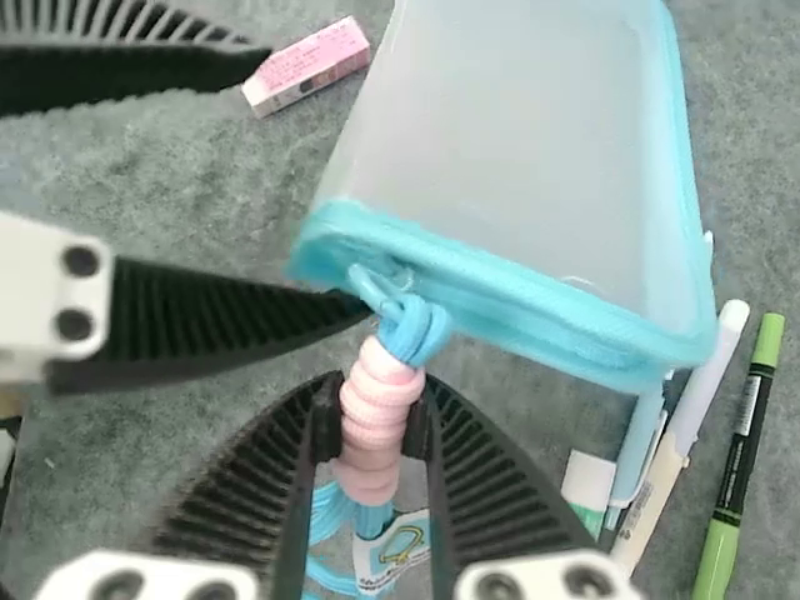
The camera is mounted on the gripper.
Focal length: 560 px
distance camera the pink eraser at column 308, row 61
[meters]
Estimated at 0.254 meters.
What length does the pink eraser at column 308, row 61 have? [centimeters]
Probably 6.1 centimeters.
